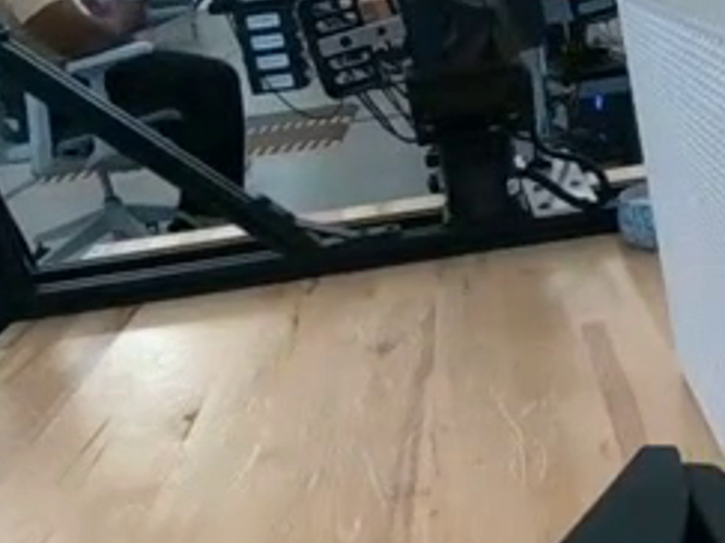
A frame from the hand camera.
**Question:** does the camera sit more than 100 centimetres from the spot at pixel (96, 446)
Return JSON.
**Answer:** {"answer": false}

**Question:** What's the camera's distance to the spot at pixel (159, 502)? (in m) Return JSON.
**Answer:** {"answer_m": 0.482}

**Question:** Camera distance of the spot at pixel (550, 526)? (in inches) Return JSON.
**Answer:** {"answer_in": 15.3}

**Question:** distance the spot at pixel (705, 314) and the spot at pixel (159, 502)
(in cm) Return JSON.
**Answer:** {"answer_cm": 27.3}

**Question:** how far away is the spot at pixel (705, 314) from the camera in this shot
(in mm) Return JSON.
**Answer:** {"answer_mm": 370}

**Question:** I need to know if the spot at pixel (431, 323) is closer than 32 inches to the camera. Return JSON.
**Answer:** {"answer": true}

